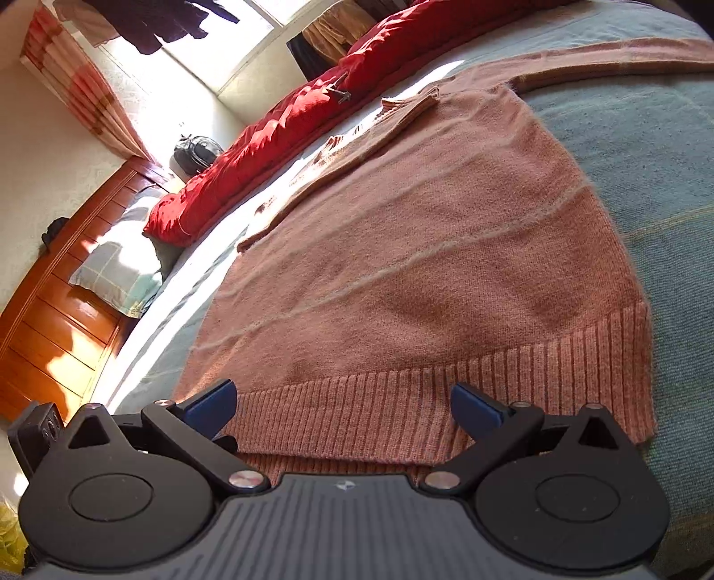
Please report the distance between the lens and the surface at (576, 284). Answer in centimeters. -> 13.1cm
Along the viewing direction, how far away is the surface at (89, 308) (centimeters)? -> 106.7cm
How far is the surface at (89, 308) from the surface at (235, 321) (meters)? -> 1.151m
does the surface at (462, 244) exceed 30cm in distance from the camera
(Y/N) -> N
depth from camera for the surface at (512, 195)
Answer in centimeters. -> 18.7cm
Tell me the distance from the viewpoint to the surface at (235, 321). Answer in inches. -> 14.8in
